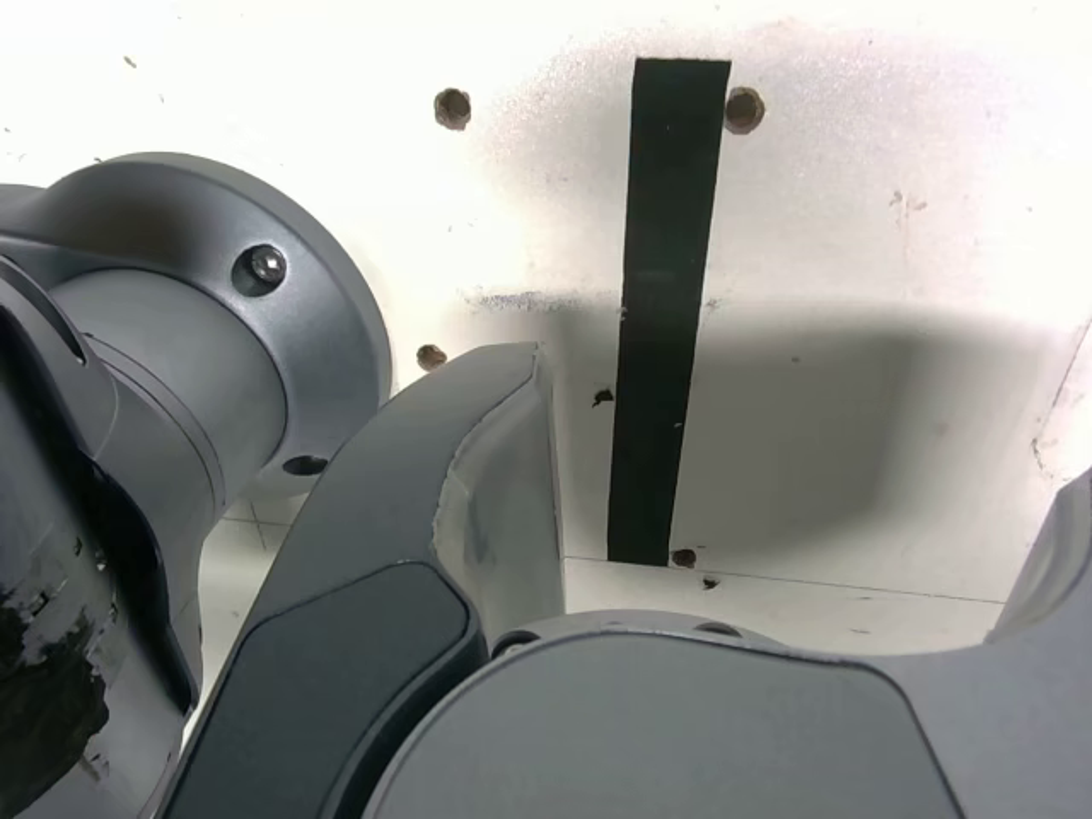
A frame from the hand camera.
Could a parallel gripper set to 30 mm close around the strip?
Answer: Yes.
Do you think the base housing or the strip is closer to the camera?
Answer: The base housing.
